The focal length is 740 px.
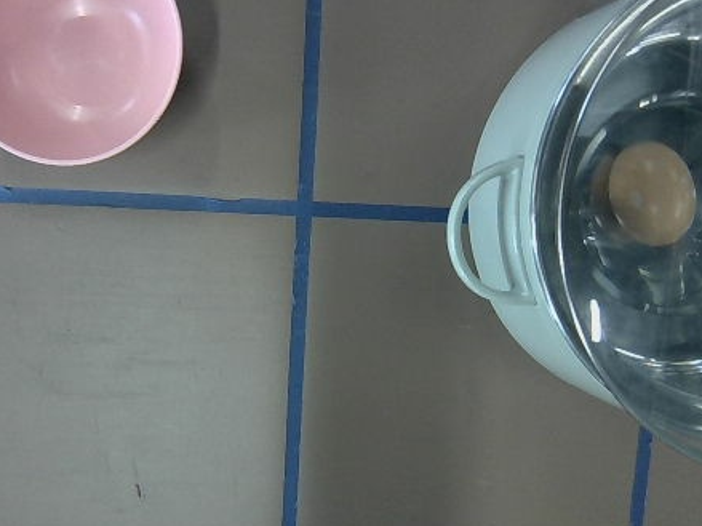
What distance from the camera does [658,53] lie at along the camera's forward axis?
42.6 centimetres

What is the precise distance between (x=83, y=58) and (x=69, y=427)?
0.780ft

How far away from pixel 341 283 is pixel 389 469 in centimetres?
13.1

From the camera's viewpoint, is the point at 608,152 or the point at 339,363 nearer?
the point at 608,152

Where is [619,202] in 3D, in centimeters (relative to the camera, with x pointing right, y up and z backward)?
(15.3, 3.4, -43.3)

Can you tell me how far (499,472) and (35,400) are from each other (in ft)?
1.033

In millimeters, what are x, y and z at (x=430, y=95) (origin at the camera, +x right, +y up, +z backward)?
(50, 107, -481)

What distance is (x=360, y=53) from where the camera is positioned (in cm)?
47.5

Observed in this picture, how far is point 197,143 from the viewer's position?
1.546ft

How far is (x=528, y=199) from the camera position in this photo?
36.0 centimetres

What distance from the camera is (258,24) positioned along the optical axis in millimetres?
469

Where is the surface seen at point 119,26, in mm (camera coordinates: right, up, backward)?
(-142, 144, -452)

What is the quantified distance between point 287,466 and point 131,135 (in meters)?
0.236

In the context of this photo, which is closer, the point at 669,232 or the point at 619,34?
the point at 619,34

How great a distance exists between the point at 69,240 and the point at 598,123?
333 mm

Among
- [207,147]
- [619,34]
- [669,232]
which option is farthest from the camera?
[207,147]

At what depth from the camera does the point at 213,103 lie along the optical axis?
47.0 centimetres

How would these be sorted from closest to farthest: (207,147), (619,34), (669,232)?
1. (619,34)
2. (669,232)
3. (207,147)

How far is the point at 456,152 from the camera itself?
0.484m

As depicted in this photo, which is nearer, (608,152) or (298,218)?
(608,152)

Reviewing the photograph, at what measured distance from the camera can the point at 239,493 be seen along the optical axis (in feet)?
1.607

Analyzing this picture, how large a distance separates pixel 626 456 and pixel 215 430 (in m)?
0.279

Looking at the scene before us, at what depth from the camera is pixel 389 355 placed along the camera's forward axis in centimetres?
49.1
